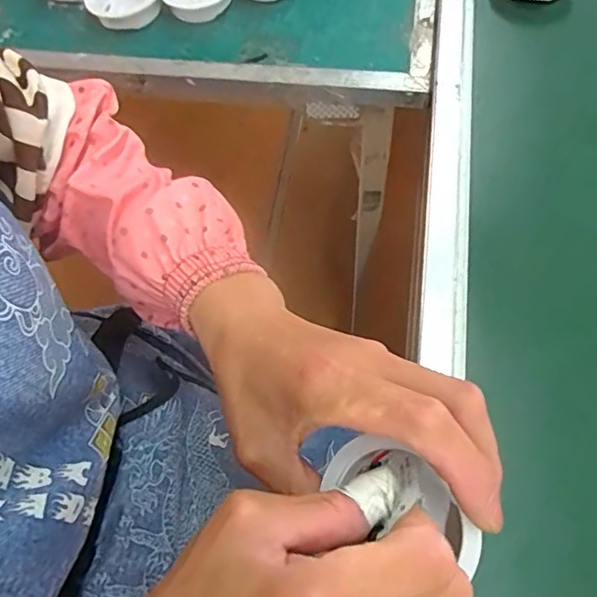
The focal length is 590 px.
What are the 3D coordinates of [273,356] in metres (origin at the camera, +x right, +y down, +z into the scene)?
(-0.011, 0.026, 0.262)

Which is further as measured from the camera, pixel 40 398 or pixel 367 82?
pixel 367 82

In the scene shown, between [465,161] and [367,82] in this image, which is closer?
[465,161]

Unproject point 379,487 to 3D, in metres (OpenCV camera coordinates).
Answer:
(0.032, 0.075, 0.231)

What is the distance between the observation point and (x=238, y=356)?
279 millimetres

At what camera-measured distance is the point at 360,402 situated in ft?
0.749

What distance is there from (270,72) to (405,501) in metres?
0.407

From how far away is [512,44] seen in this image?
506 mm

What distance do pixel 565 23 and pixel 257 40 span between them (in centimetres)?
27.4

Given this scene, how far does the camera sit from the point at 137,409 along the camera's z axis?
1.342ft

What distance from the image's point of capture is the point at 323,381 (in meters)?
0.236

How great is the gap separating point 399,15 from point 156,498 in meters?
0.472

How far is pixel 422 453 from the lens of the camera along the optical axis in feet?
0.716

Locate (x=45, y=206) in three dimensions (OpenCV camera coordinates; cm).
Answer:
(-16.1, -5.9, 37.3)

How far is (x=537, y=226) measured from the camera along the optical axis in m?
0.464

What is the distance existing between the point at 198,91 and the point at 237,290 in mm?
306

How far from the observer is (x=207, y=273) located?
0.311 m

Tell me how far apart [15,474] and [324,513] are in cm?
16.4

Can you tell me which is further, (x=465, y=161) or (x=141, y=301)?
(x=465, y=161)

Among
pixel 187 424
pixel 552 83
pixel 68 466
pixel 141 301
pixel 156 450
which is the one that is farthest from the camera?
pixel 552 83

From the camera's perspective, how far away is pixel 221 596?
0.196 metres

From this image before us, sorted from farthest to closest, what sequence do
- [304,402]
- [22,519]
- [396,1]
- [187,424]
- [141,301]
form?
[396,1]
[187,424]
[141,301]
[22,519]
[304,402]

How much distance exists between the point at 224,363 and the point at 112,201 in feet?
0.430
